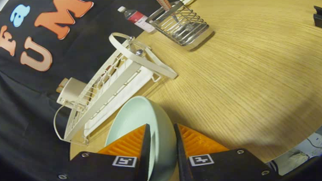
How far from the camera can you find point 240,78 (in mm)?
146

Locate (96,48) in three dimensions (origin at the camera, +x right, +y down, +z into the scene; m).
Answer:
(-0.371, -0.275, 0.714)

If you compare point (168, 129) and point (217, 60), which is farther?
point (217, 60)

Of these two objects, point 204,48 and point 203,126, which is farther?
point 204,48

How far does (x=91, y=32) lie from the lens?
64.3 centimetres

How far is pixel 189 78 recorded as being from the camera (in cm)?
21.1

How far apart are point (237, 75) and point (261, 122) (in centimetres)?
7.2

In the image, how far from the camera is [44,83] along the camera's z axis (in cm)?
75.7

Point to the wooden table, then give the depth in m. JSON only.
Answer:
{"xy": [263, 68], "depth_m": 0.127}

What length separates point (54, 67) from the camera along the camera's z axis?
0.707m

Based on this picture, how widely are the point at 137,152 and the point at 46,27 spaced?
903 millimetres

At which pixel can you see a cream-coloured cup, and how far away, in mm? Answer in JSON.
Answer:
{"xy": [73, 90], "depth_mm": 607}

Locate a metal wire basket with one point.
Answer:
(182, 25)

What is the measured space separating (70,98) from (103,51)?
36.1 cm

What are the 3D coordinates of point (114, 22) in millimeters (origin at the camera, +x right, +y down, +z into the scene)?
(-250, -419, 640)

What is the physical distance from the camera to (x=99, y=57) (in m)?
0.761

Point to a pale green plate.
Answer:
(141, 121)

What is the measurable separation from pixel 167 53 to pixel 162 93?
126mm

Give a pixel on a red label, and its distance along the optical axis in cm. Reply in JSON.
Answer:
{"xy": [136, 17], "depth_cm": 47.9}

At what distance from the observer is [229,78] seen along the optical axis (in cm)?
15.9

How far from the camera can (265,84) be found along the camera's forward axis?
11.8cm

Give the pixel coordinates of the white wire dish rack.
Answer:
(111, 90)
